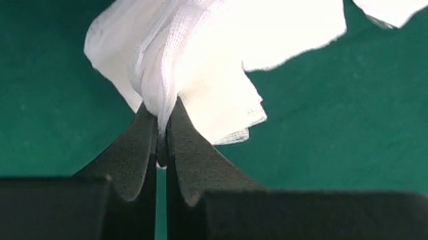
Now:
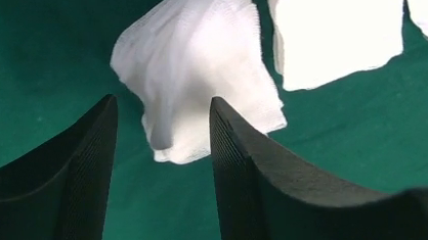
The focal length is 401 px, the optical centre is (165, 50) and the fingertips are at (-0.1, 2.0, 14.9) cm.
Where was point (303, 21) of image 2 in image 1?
[250, 4]
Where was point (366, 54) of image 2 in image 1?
[311, 33]
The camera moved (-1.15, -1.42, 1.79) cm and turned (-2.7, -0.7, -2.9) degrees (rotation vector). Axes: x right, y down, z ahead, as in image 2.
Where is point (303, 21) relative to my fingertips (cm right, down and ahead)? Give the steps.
Match in image 1: (250, 4)
Lens distortion: small
With the camera's turn undone = (250, 4) rotated by (2.7, 0.7, 2.9) degrees = (258, -11)
Parallax in x = 258 - 303 = -45 px
Pixels from centre = 258 - 165 = 93 px
Depth = (focal length * move right - pixels from centre * move ahead) / parallax = (401 * (-1.15) - 93 * 1.79) / (-45) = (-461.15 - 166.47) / (-45) = -627.62 / (-45) = 13.9 cm
Right of the camera = (x - centre x) * depth / focal length = (303 - 165) * 13.9 / 401 = 4.8 cm
Down from the camera = (y - centre y) * depth / focal length = (21 - 50) * 13.9 / 401 = -1.0 cm
From the fingertips = (right, down, depth) - fingertips = (4.8, -1.0, 13.9) - (-0.1, 2.0, 14.9) = (4.9, -3.0, -1.0) cm
Between the fingers? no
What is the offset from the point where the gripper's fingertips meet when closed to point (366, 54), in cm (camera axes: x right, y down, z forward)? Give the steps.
Match in image 1: (311, 33)
Lens distortion: small
With the camera's turn undone = (311, 33) rotated by (2.7, 0.7, 2.9) degrees = (318, 22)
Parallax in x = 318 - 366 = -48 px
Pixels from centre = 318 - 165 = 153 px
Depth = (focal length * move right - pixels from centre * move ahead) / parallax = (401 * (-1.15) - 153 * 1.79) / (-48) = (-461.15 - 273.87) / (-48) = -735.02 / (-48) = 15.3 cm
Right of the camera = (x - centre x) * depth / focal length = (366 - 165) * 15.3 / 401 = 7.7 cm
Down from the camera = (y - centre y) * depth / focal length = (54 - 50) * 15.3 / 401 = 0.2 cm
From the fingertips = (right, down, depth) - fingertips = (7.7, 0.2, 15.3) - (-0.1, 2.0, 14.9) = (7.8, -1.8, 0.4) cm
Between the fingers? no
